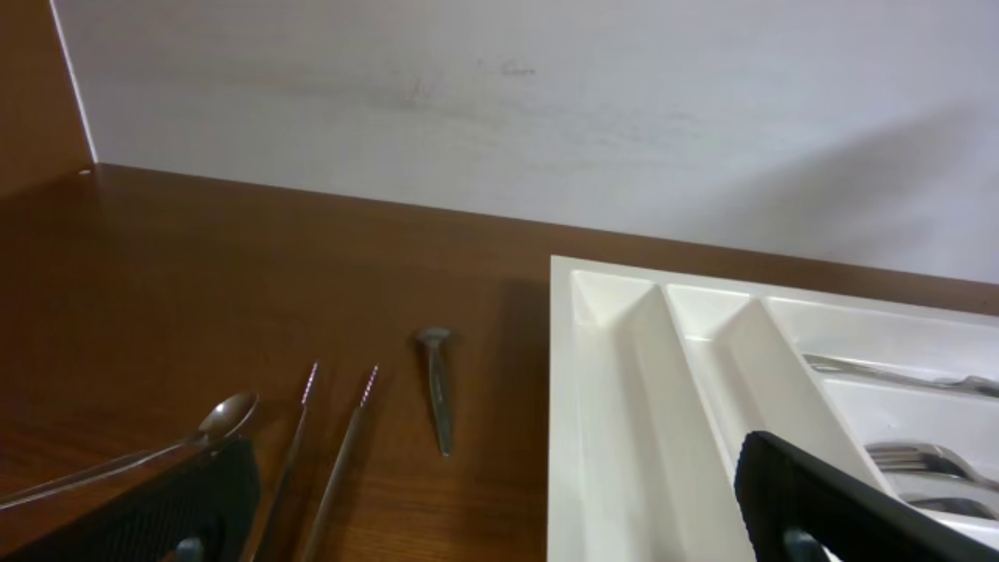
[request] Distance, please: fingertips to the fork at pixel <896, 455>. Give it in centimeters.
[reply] The gap is 36.7 centimeters.
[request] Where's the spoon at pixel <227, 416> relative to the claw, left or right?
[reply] Left.
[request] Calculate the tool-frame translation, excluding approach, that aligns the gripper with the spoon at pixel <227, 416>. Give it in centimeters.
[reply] Move the gripper 16.6 centimeters left and 13.5 centimeters down.
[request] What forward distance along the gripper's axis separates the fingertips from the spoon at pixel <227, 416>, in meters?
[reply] Roughly 0.168 meters ahead of the tips.
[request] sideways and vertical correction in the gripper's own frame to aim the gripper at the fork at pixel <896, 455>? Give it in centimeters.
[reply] The alignment correction needed for the fork at pixel <896, 455> in gripper coordinates is 26.5 centimeters right and 17.9 centimeters down.
